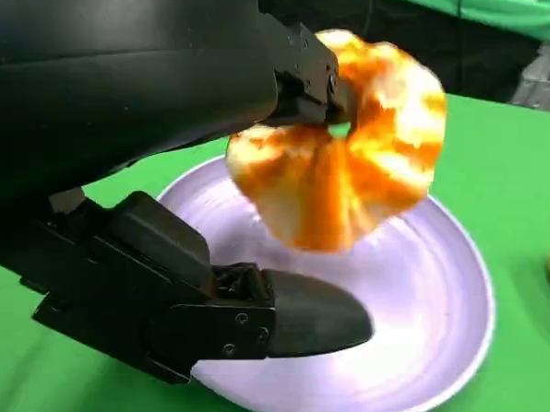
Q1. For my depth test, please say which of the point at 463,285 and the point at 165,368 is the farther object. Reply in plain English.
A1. I think the point at 463,285.

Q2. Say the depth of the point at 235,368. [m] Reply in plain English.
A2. Approximately 0.163 m.

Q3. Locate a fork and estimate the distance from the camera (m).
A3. I can't answer that: there isn't a fork in the photo.

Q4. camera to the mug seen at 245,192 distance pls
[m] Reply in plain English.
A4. I can't spot any mug.

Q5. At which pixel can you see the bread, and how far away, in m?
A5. 353,166, 0.146 m

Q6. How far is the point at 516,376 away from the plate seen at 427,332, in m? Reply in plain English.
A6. roughly 0.048 m

